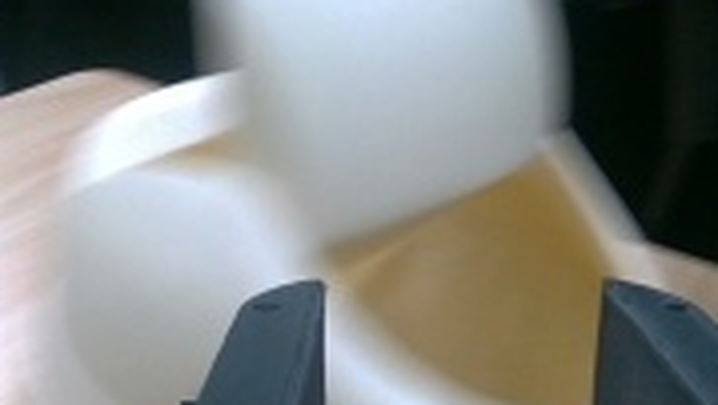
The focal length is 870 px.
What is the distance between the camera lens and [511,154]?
0.164m

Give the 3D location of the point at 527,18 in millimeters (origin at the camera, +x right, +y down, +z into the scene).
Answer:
(31, -33, 164)

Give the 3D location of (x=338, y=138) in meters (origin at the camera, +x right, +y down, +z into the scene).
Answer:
(-0.003, -0.010, 0.145)

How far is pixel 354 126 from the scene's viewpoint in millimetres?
145

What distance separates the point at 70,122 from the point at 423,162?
48.6 centimetres

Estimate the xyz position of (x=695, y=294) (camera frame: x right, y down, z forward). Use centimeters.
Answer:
(18.0, 4.9, 45.9)

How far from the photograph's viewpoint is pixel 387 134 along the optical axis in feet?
0.487

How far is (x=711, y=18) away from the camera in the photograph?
0.319 meters

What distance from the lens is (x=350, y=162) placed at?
0.482 ft

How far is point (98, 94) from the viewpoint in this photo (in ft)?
2.088

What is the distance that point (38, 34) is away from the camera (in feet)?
4.974

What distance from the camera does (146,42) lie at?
1682mm

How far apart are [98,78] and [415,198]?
21.70 inches

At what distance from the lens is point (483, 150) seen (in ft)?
0.524
